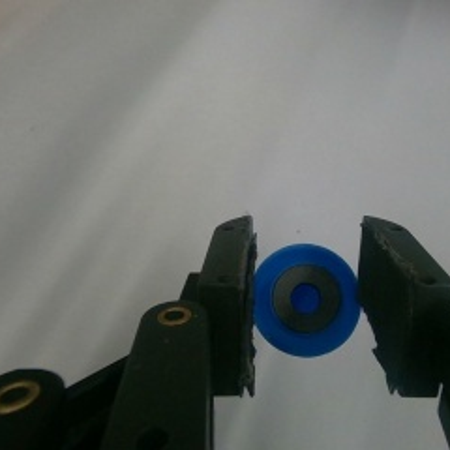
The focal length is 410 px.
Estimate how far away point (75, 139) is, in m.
0.18
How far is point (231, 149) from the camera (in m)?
0.20
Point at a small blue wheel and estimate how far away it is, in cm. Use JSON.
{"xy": [306, 284], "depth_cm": 8.9}
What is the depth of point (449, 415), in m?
0.07
